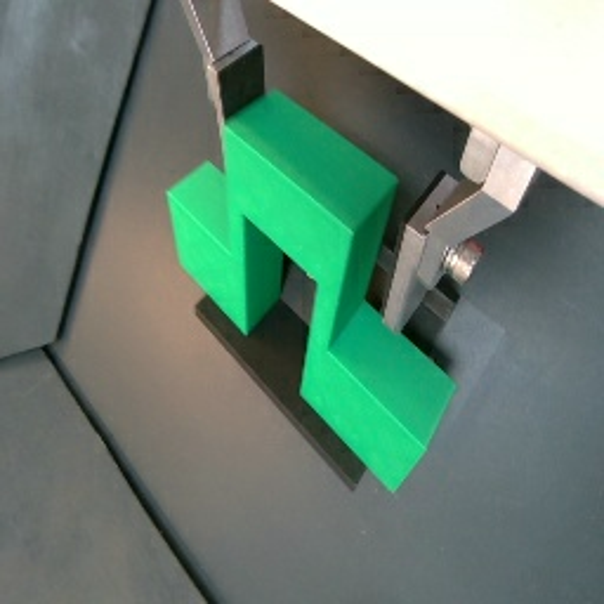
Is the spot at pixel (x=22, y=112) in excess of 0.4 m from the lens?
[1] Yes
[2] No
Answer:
2
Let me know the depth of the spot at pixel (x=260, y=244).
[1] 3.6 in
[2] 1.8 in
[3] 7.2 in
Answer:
3
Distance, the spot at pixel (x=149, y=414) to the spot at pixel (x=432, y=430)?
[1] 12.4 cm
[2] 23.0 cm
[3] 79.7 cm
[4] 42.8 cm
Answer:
2
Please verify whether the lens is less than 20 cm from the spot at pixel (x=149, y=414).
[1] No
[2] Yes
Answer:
1
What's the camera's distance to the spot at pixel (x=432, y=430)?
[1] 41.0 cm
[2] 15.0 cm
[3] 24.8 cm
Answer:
2
